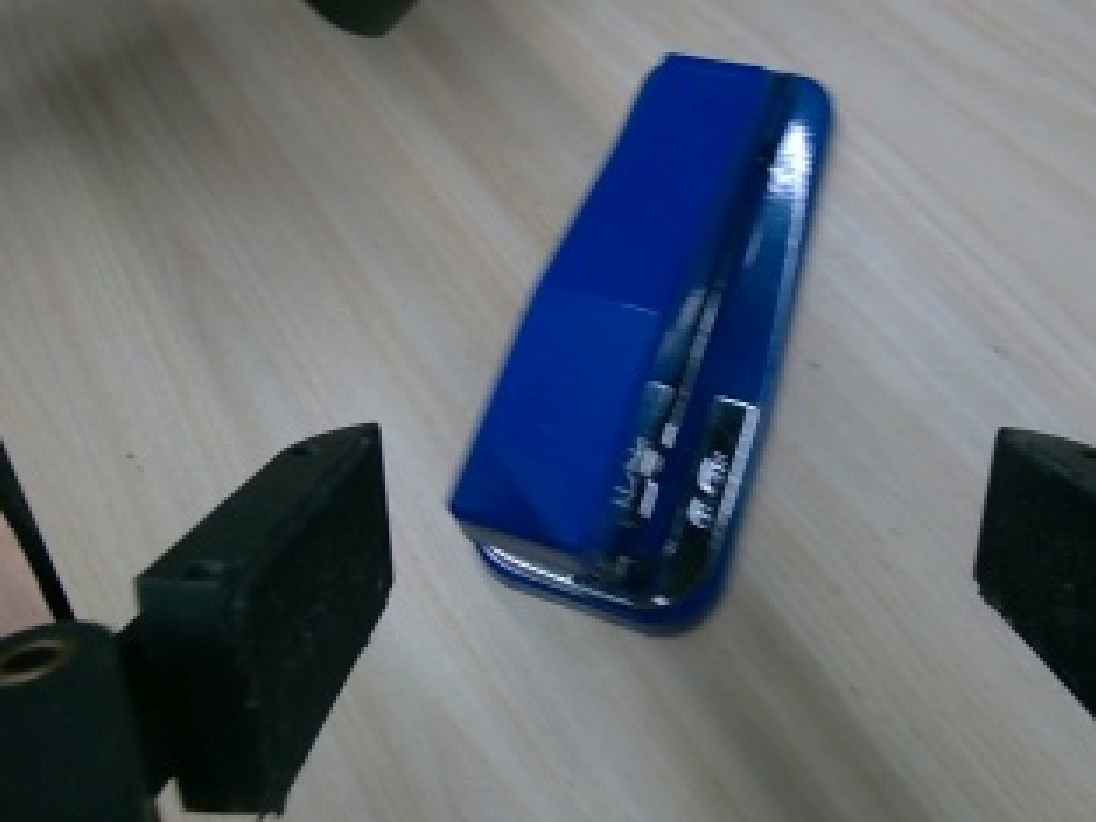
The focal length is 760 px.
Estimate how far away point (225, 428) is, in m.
0.194
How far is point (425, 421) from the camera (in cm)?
18.5
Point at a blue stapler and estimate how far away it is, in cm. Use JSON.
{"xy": [597, 498], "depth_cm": 14.7}
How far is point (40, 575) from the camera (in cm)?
21.9
